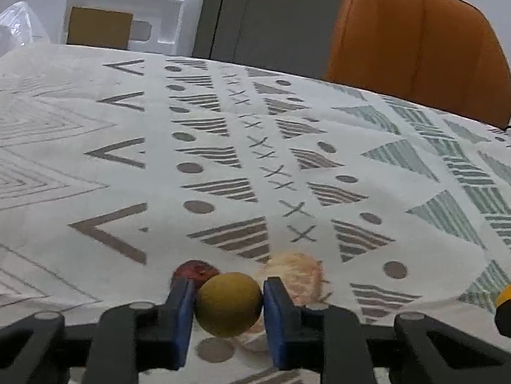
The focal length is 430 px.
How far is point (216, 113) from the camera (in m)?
0.381
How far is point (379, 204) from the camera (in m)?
0.317
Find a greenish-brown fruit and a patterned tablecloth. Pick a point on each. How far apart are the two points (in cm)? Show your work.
Greenish-brown fruit: pixel (230, 304), depth: about 13.0 cm
Patterned tablecloth: pixel (3, 192), depth: about 23.7 cm
Gap in the image plane: about 14.1 cm
Depth gap = 23.7 - 13.0 = 10.7 cm
Total distance = sqrt(gap in the image plane^2 + depth gap^2) = sqrt(14.1^2 + 10.7^2) = 17.7 cm
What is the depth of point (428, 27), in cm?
77.1
